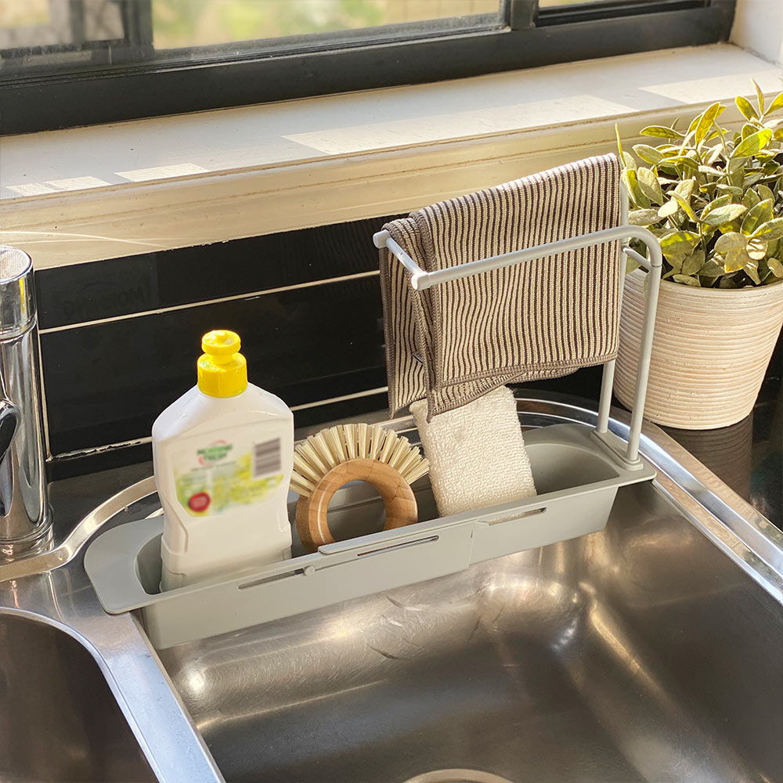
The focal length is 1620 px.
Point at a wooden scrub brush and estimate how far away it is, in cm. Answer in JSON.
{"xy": [351, 466], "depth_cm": 122.1}
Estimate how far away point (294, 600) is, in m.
1.23
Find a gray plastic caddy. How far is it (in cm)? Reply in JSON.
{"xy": [425, 543], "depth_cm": 125.1}
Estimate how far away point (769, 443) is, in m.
1.41
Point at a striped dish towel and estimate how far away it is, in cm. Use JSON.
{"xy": [507, 298], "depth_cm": 123.1}
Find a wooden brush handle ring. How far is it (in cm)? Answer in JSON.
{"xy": [340, 478], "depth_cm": 122.1}
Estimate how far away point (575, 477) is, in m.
1.35
